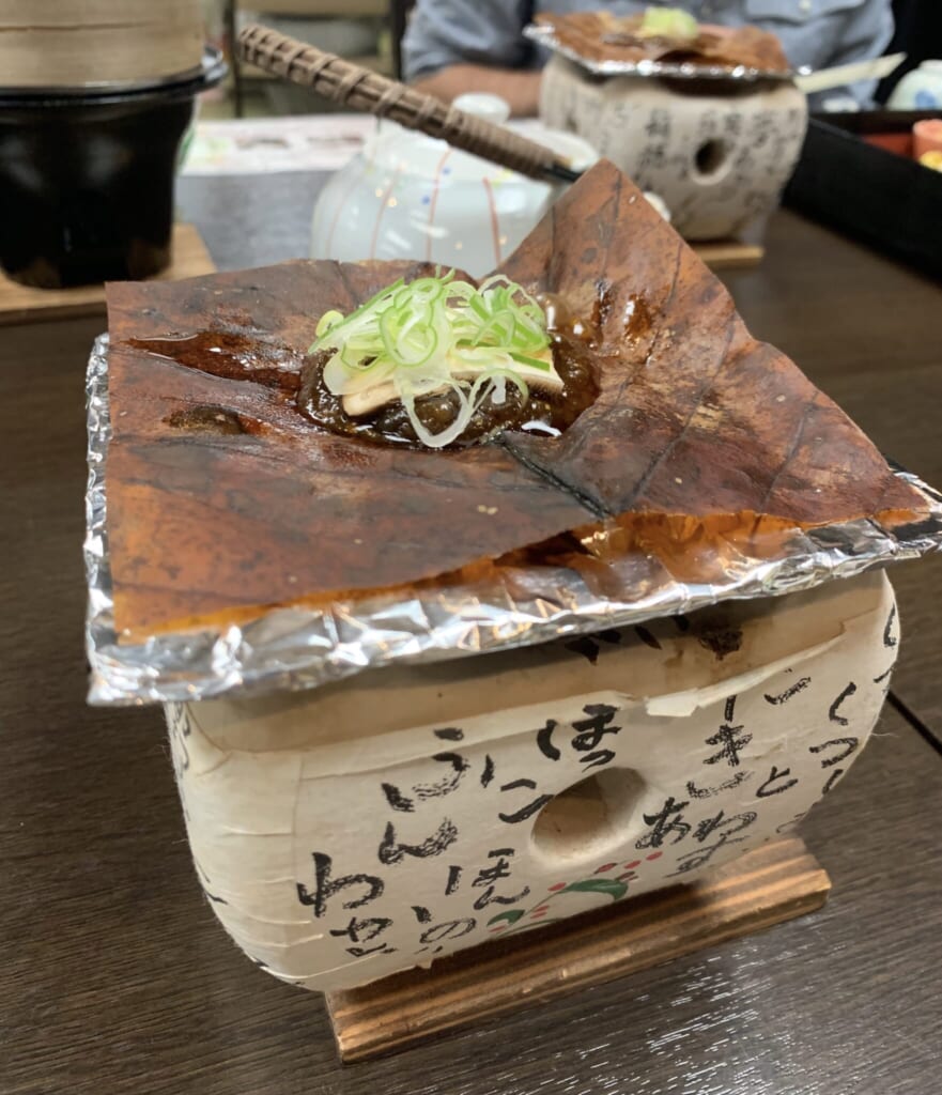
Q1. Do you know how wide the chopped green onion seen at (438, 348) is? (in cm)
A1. 5.7 cm

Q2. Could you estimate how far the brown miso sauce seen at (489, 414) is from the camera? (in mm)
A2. 341 mm

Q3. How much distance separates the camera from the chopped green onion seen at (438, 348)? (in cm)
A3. 34.2 cm

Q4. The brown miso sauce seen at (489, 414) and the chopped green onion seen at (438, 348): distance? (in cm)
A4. 2.0 cm

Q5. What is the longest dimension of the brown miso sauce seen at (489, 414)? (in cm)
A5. 6.9 cm

